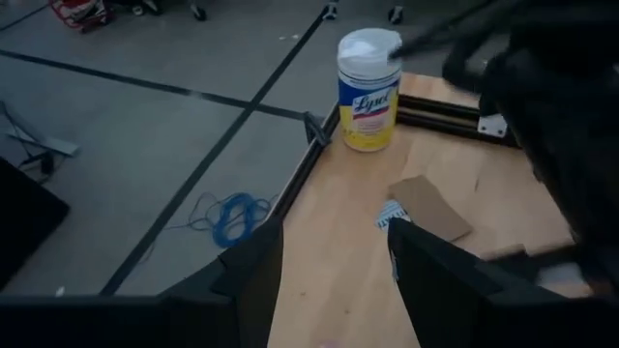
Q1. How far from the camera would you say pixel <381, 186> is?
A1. Its depth is about 58.7 centimetres.

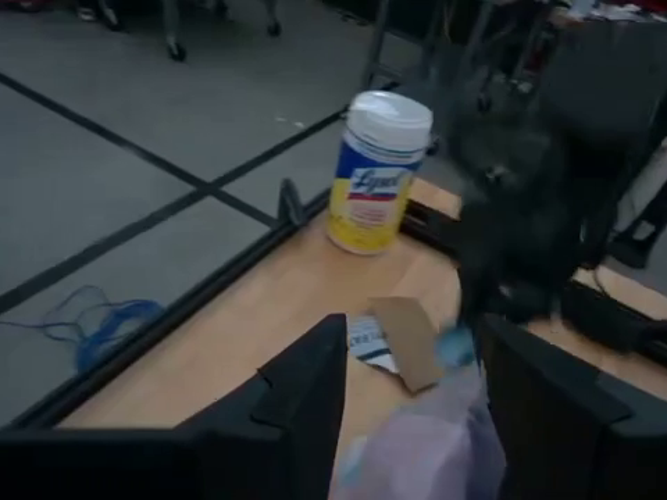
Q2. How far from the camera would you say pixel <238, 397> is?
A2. Its depth is about 6.6 centimetres.

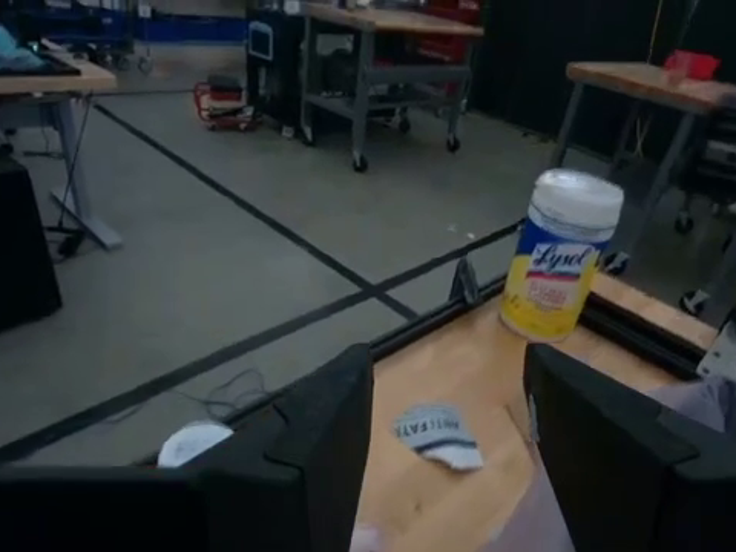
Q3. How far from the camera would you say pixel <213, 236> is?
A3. Its depth is about 259.0 centimetres.

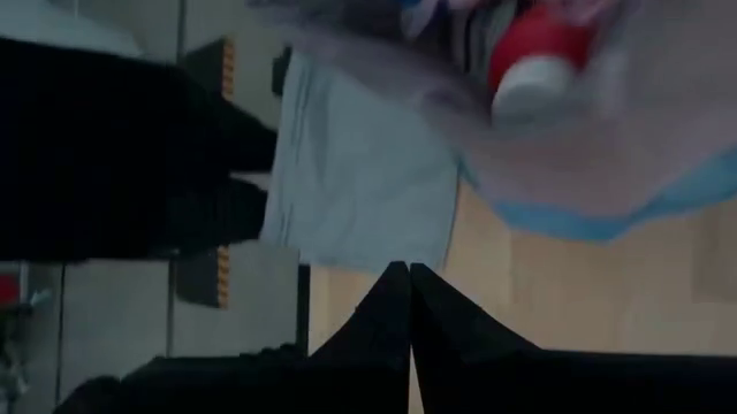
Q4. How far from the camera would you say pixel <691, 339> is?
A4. Its depth is about 26.9 centimetres.

